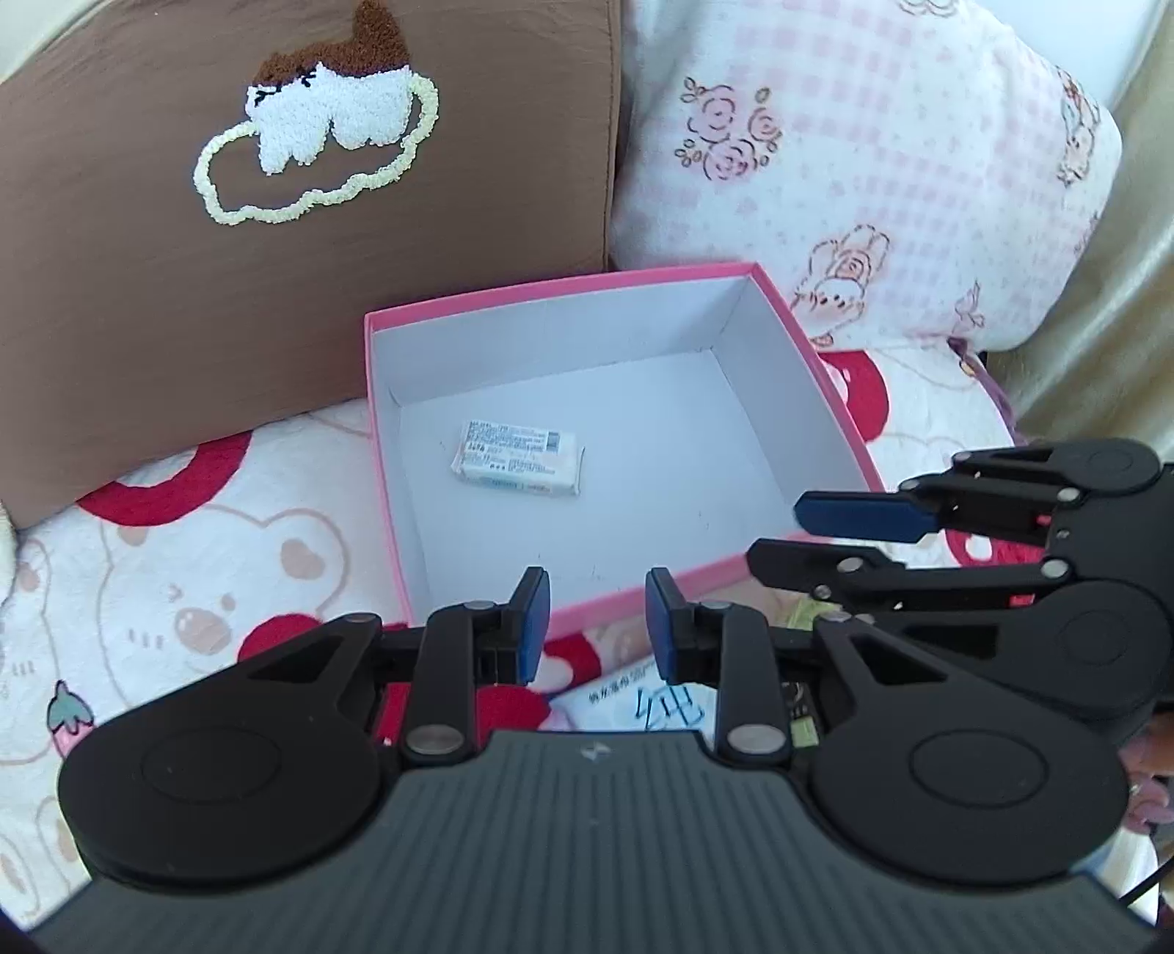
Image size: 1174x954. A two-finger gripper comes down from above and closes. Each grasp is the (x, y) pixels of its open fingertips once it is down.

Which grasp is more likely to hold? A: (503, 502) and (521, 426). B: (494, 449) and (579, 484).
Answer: A

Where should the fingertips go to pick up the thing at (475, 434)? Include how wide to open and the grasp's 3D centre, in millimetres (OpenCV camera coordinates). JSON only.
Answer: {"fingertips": [[509, 506], [520, 423]], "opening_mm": 67, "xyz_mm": [-55, 8, 394]}

